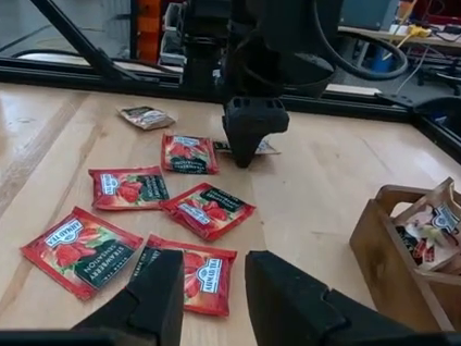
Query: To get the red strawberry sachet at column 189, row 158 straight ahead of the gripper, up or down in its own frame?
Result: Down
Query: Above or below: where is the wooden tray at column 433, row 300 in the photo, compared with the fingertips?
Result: Below
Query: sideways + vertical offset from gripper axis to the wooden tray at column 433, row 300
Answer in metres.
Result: Right 0.142 metres / down 0.077 metres
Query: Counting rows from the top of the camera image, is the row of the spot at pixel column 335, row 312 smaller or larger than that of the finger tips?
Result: Larger
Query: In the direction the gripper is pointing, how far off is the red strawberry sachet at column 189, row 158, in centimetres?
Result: About 30.4 centimetres
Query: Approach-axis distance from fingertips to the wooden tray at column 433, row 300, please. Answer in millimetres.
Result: About 79 millimetres
